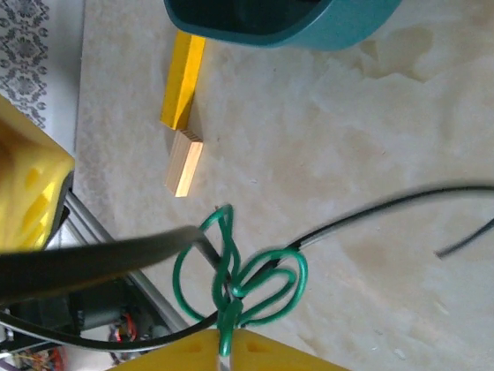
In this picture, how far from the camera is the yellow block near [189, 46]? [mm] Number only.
306
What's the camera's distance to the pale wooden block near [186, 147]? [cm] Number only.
32.2
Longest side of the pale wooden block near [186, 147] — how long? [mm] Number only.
64
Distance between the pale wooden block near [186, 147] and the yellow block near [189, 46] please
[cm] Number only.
8.9
